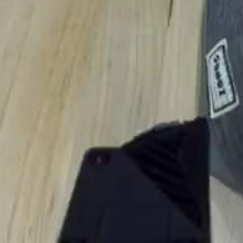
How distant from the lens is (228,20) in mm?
223

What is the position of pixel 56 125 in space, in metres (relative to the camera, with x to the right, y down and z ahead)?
(-0.037, 0.002, 0.281)

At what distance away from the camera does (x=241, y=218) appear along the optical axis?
0.789 ft

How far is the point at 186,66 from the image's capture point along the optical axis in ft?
0.925

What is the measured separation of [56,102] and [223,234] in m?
0.126

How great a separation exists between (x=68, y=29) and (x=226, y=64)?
0.126 metres

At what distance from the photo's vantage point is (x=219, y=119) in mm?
225

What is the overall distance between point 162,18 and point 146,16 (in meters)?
0.011

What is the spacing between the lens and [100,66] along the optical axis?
29.2 cm

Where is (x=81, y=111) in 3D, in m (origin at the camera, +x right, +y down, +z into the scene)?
(-0.023, -0.006, 0.282)

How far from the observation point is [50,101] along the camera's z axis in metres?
0.288

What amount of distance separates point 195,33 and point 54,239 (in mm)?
149

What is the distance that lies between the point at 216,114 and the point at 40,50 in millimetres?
131

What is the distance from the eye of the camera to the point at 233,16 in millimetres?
218

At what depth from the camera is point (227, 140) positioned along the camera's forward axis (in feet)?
0.730

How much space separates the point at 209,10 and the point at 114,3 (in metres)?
0.080

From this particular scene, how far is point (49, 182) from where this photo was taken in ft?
0.880

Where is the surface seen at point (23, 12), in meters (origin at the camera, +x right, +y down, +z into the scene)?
(-0.064, -0.074, 0.319)
